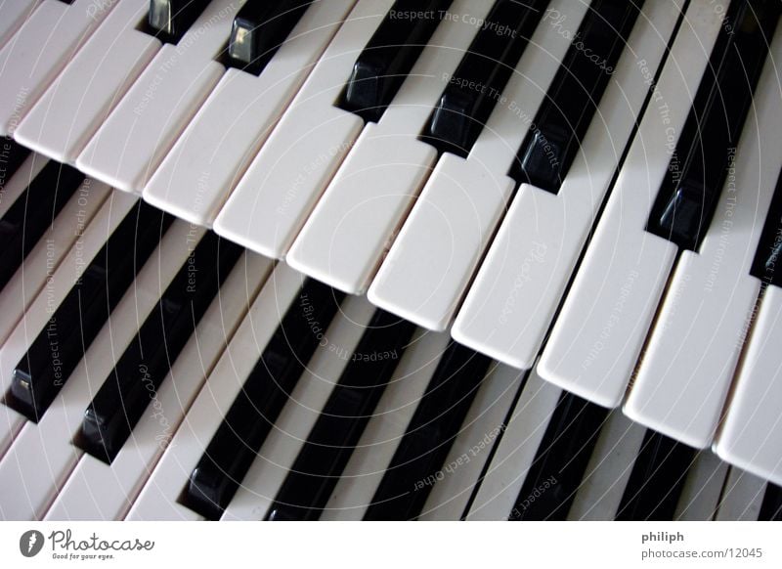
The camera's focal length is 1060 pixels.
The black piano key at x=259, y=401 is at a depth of 32.0 centimeters.
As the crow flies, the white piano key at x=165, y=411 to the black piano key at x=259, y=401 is 2.9 centimeters.
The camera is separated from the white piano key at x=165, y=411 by 32.1 centimeters.
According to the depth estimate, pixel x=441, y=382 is 32.5 centimeters from the camera.
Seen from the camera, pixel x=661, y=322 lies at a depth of 28.7 centimeters.
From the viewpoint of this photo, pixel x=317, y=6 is 32.0 centimeters away.
